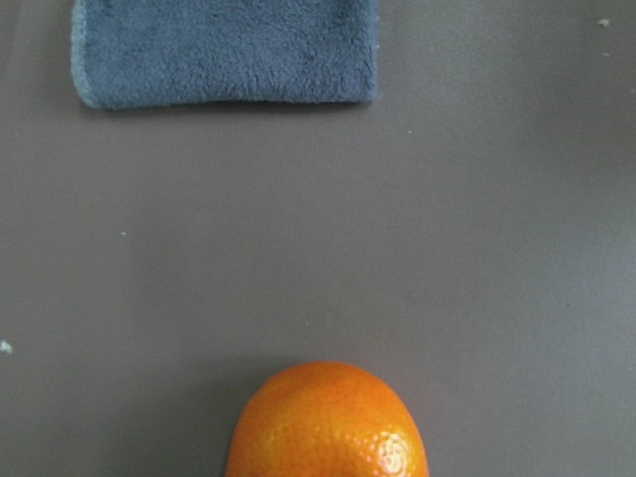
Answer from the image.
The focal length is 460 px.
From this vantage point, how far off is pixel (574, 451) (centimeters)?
19.0
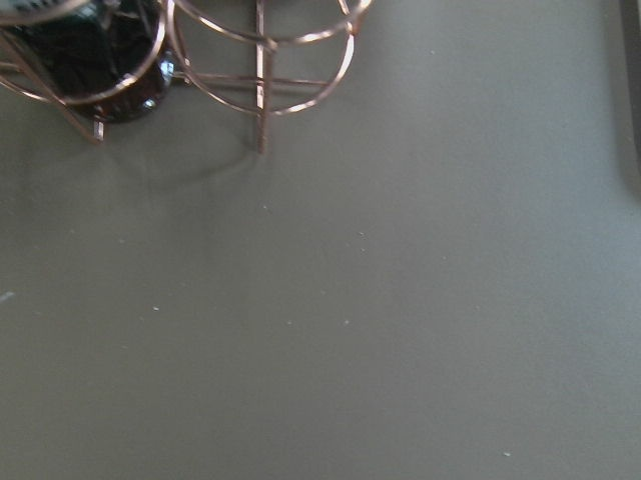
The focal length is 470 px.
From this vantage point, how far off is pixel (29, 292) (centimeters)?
26.5
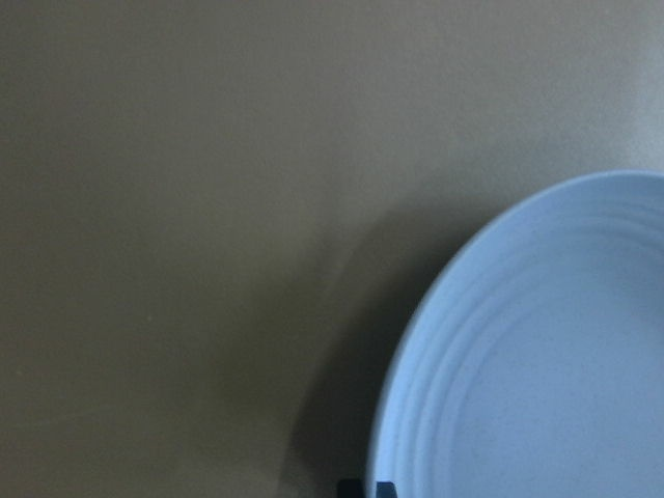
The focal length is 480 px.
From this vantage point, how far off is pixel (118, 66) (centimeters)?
14.7
